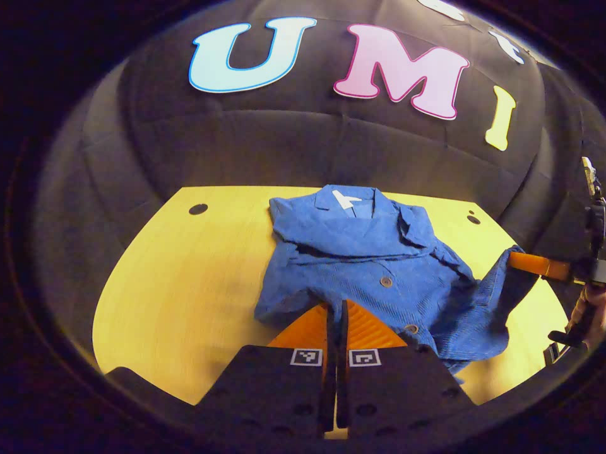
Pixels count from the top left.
Prompt: If I'm looking through this camera, how far away is the surface at <452, 276>?
Response: around 11.4 in

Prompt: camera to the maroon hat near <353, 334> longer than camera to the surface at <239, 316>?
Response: not in view

Prompt: Find the yellow wooden table. Give the pixel, then the depth in inches.
Response: <185, 265>, 12.8 in

Prompt: Could you estimate how far the blue corduroy jacket near <362, 252> is from the camera?
Response: around 12.7 in

